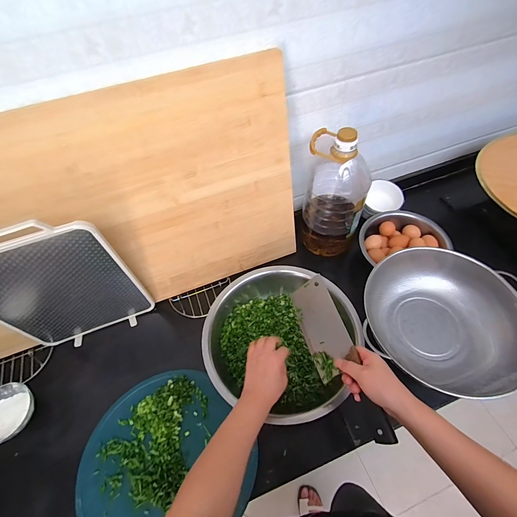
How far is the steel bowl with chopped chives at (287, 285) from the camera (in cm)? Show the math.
Opposite edges: (201, 342), (365, 342)
Physical span ≈ 38.4 cm
Span in pixels = 365 − 201 = 164 px
Focal length ≈ 290 px
Distance from the camera = focal length × physical span / span in pixels = 290 × 38.4 / 164 = 67.9 cm
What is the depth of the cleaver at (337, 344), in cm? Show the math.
Opposite edges: (302, 284), (377, 443)
Physical span ≈ 30.7 cm
Span in pixels = √((377 − 302)² + (443 − 284)²) = 176 px
Distance from the camera = focal length × physical span / span in pixels = 290 × 30.7 / 176 = 50.6 cm
